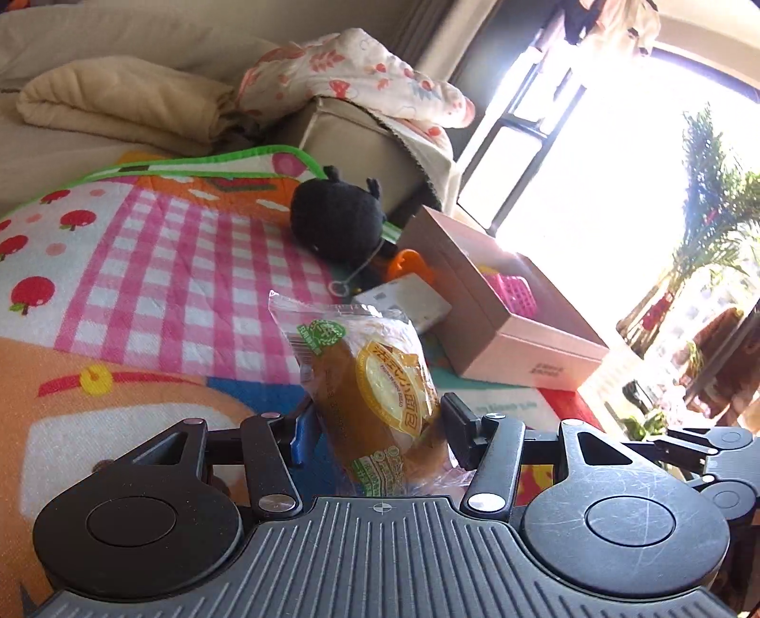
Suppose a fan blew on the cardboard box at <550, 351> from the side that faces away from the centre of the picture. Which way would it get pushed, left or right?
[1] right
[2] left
[2] left

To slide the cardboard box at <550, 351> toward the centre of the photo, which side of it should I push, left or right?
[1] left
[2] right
[2] right

